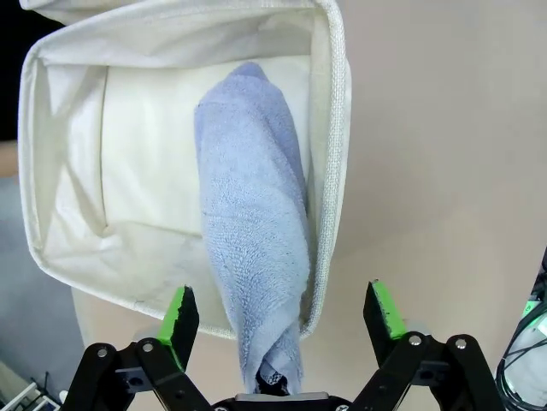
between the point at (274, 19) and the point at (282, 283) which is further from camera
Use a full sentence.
Of the pair the point at (274, 19) and the point at (282, 283), the one farther out is the point at (274, 19).
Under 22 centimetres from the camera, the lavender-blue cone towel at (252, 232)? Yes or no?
yes
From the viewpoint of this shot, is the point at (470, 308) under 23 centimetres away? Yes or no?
no
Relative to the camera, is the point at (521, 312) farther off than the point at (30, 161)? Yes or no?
yes
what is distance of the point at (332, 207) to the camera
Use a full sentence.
The point at (332, 207) is at a depth of 16.4 centimetres.
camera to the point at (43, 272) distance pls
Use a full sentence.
The distance between the lens and the point at (43, 272) is 162.4 centimetres.
